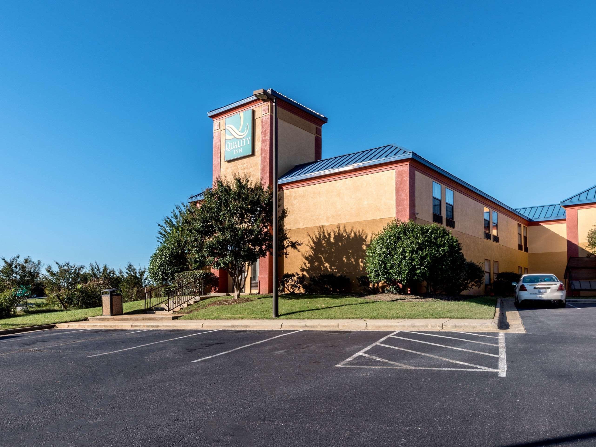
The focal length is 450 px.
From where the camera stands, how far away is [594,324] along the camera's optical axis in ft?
38.7

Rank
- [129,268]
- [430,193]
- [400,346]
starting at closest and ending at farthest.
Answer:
[400,346] → [430,193] → [129,268]

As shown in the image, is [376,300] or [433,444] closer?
[433,444]

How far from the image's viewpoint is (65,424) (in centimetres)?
518

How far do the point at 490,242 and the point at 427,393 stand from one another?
26.6m

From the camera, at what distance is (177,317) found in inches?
685

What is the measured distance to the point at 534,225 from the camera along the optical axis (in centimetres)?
3848

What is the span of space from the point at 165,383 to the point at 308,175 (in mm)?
17286

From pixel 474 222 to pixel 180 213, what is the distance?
17509 mm

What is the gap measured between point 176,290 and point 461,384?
17.6 metres

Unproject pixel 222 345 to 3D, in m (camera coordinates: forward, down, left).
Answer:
(10.39, 2.80, 1.72)

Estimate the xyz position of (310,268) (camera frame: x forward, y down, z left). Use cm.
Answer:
(2338, 235, -67)

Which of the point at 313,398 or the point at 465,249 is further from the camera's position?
the point at 465,249

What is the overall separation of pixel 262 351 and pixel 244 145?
18126 millimetres

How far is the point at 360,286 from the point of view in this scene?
21.1 meters

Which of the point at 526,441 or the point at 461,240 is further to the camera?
the point at 461,240

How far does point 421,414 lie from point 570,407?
1693 mm

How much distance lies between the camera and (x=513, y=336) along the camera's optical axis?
1003 cm

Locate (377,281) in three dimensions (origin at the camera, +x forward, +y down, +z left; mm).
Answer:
(18177, 2339, -3208)

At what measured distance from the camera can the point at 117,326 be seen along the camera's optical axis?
16.7m

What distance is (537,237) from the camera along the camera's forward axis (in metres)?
38.0

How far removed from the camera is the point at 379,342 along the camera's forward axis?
9.76 m

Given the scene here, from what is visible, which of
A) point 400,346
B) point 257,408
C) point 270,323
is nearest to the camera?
point 257,408
